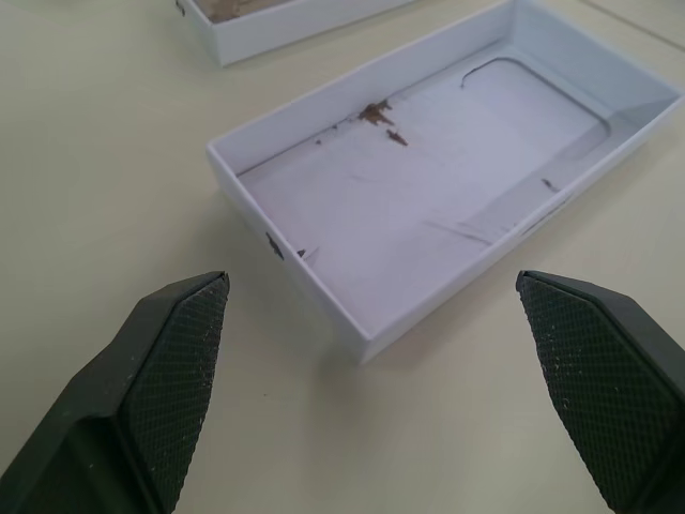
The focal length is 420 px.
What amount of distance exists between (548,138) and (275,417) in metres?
0.198

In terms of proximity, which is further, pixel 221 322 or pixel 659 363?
pixel 221 322

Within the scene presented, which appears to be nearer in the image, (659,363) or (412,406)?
(659,363)

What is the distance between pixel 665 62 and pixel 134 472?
365mm

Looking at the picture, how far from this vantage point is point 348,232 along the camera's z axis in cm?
18.7

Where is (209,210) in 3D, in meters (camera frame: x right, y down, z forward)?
(-0.057, -0.021, 0.190)

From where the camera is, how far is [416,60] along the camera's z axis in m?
0.228

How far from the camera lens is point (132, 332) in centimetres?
6.7

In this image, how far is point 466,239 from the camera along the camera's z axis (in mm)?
188

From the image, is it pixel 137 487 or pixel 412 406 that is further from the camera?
pixel 412 406

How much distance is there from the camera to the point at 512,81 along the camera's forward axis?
0.249 metres

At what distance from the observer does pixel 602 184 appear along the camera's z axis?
0.212m

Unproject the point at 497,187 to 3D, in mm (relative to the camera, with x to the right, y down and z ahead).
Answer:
(78, -33, 205)

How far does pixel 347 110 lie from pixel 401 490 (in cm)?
17.3

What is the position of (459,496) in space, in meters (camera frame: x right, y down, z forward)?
(0.038, 0.075, 0.130)

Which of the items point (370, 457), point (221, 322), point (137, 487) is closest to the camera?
point (137, 487)

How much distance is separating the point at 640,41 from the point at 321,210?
268mm

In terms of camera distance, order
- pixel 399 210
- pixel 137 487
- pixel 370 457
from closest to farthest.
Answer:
pixel 137 487
pixel 370 457
pixel 399 210

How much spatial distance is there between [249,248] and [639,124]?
0.220 metres

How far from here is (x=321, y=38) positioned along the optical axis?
26.5cm

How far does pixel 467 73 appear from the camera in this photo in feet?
0.833

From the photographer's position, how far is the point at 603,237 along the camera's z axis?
0.194m

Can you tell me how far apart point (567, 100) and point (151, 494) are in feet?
0.891
